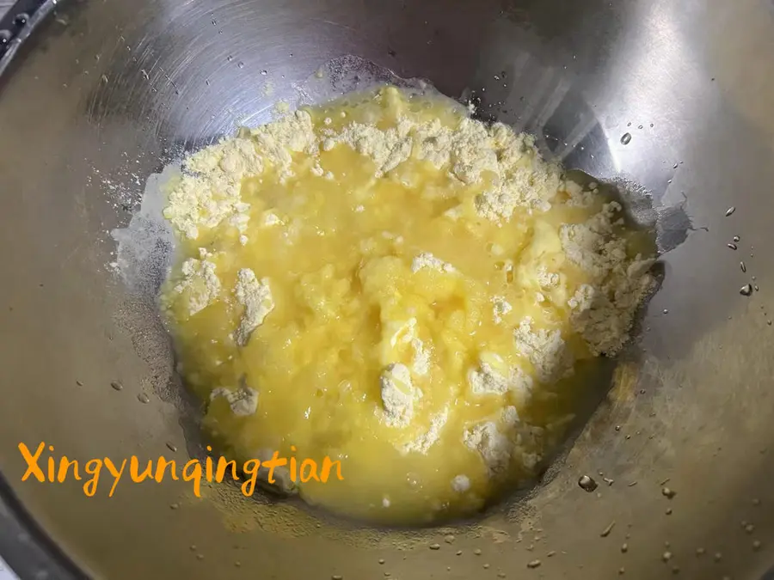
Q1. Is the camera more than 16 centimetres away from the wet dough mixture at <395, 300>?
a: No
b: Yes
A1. b

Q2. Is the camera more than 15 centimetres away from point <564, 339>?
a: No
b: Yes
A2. b

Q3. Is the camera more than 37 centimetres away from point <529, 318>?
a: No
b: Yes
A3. a

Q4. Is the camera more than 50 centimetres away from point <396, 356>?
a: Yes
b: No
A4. b

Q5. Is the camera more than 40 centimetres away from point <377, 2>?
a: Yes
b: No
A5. b

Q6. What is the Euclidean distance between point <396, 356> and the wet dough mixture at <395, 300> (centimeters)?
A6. 1.6 centimetres.

